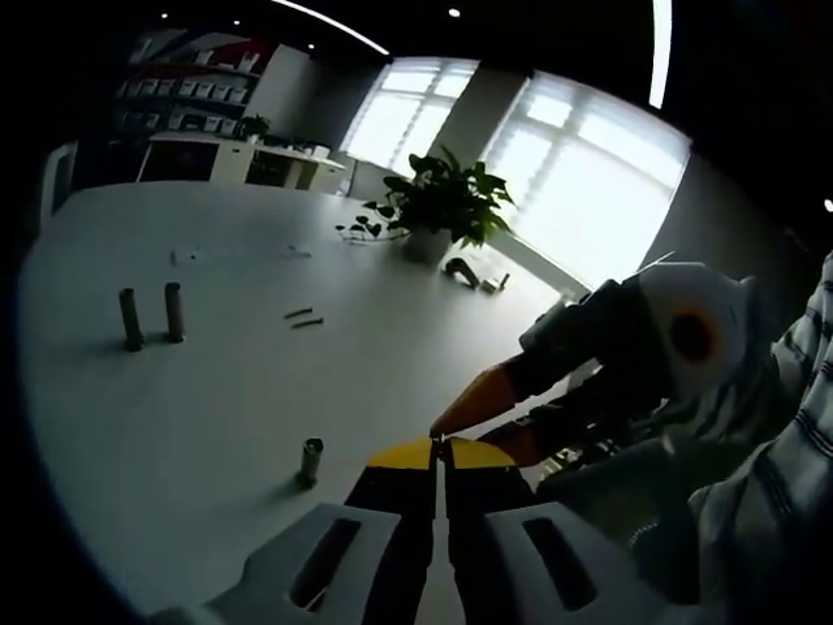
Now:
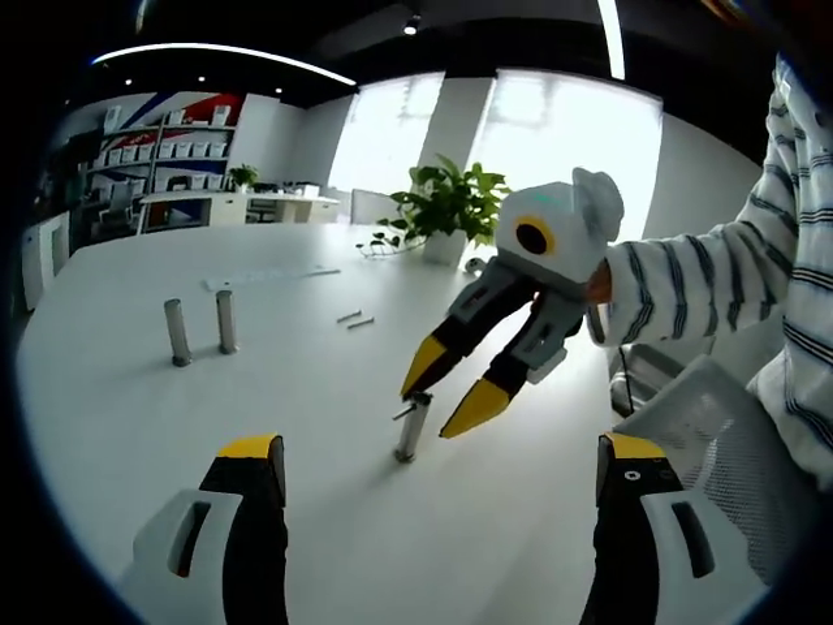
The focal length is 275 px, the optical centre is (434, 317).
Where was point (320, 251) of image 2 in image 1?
[299, 229]
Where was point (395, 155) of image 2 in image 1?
[411, 131]
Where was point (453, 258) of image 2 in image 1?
[435, 256]
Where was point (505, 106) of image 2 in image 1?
[532, 106]
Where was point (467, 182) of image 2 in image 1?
[467, 180]
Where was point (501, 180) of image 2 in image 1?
[501, 185]
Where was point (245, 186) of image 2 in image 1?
[255, 137]
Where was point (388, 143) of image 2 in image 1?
[407, 119]
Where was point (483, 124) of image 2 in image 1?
[506, 119]
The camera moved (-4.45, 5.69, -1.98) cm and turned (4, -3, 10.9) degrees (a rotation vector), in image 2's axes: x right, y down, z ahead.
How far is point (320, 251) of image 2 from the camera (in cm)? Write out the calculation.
Same point in image 1: (299, 229)
Lens distortion: too large to triangulate
Depth by eye ≈ 67.3 cm
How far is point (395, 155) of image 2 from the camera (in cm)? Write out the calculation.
Same point in image 1: (411, 131)
Lens distortion: too large to triangulate
Depth by eye ≈ 304.0 cm
